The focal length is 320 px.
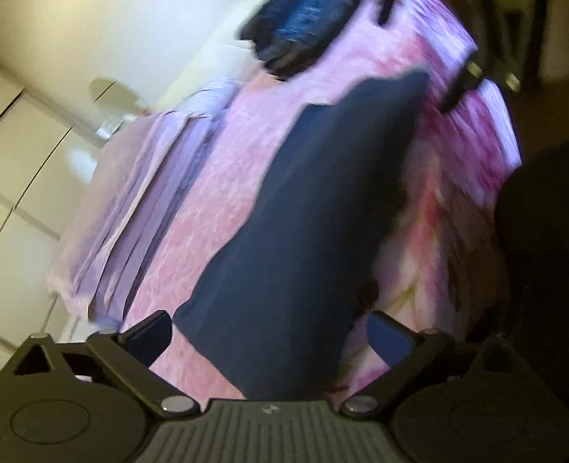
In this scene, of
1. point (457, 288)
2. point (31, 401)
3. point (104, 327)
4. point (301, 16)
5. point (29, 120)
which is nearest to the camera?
point (31, 401)

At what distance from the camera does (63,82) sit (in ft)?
5.510

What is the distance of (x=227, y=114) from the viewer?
1.170 m

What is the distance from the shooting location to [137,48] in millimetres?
1399

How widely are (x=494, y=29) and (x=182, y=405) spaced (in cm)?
28.3

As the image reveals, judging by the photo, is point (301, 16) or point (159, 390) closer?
point (159, 390)

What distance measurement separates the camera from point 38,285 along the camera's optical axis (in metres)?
1.608

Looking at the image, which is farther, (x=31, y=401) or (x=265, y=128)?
(x=265, y=128)

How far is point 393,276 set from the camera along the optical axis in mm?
209

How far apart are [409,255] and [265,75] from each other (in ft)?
3.334

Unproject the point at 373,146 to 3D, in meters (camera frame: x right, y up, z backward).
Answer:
(0.073, 0.069, -0.244)

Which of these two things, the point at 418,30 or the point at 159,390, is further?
the point at 418,30

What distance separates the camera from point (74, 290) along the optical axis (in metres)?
0.734

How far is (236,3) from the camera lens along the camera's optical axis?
106.6cm

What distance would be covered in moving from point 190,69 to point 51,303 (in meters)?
1.711

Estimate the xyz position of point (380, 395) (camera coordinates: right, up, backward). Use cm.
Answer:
(2.3, -3.8, -6.5)

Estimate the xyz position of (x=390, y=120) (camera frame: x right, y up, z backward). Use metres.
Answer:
(0.091, 0.094, -0.248)

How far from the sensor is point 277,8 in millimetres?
589

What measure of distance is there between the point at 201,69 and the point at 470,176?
1336 mm

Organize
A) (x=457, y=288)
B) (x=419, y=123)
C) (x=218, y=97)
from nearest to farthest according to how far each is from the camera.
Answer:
(x=457, y=288), (x=419, y=123), (x=218, y=97)

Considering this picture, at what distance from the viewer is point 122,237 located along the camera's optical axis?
32.73 inches

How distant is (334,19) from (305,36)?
0.297 feet

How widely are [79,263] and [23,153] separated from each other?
1.749 metres
